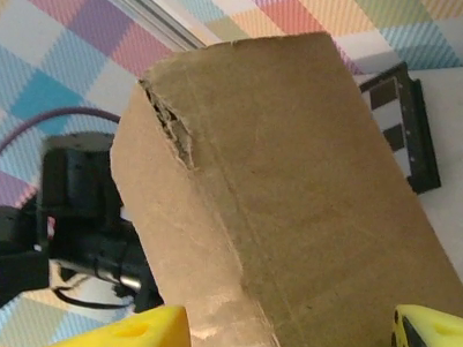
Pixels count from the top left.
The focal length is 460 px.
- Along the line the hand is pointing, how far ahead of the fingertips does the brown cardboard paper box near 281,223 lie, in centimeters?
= 1.5
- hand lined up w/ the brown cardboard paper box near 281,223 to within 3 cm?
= yes
